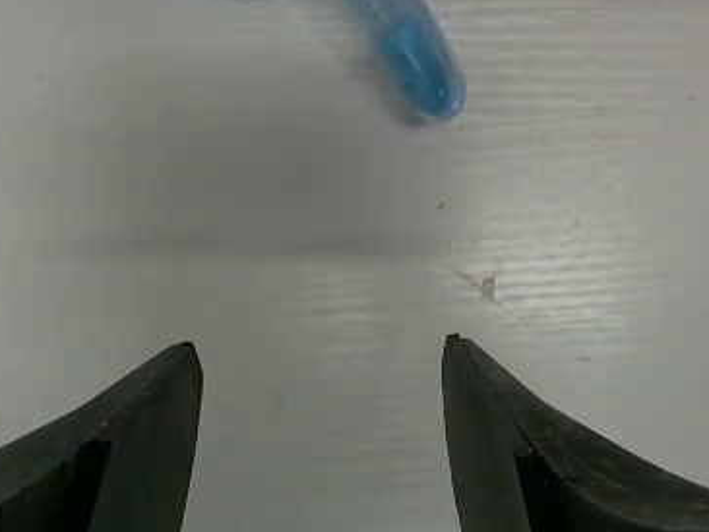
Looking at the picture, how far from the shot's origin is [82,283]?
0.186 meters

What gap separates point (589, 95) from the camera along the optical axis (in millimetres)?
169

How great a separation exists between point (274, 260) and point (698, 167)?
0.101 metres

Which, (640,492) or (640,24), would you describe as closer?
(640,492)

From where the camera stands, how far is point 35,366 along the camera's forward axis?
19.5 centimetres

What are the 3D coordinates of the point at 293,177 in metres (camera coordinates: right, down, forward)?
(-0.014, -0.020, 0.176)

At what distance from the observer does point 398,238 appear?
0.182 m

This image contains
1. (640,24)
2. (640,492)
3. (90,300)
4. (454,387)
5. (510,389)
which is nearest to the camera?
(640,492)

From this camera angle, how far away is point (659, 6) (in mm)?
162

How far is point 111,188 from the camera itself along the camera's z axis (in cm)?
17.6

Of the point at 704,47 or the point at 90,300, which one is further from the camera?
the point at 90,300

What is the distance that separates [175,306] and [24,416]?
0.177 feet

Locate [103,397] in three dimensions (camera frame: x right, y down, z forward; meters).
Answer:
(-0.037, 0.020, 0.113)

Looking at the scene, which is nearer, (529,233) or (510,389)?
(510,389)

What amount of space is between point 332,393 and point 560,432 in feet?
0.354

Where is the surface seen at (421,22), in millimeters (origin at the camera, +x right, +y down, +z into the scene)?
(13, -49, 152)

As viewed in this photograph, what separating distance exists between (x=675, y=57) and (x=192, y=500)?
0.545ft

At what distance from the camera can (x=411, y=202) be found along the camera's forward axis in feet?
0.586

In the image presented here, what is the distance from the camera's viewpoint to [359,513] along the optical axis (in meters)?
0.215

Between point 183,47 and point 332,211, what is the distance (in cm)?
4.9

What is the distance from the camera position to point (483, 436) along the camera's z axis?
0.345 feet

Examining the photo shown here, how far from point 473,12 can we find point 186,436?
10.4 centimetres

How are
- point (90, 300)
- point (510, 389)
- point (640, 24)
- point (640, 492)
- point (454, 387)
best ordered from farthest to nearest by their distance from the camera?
point (90, 300) > point (640, 24) > point (454, 387) > point (510, 389) > point (640, 492)
